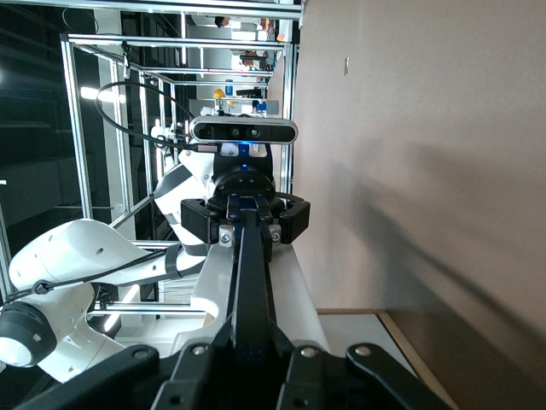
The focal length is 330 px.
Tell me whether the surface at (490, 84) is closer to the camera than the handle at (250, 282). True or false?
false
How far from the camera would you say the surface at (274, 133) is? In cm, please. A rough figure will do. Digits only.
29
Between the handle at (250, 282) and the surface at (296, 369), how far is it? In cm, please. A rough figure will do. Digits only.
6
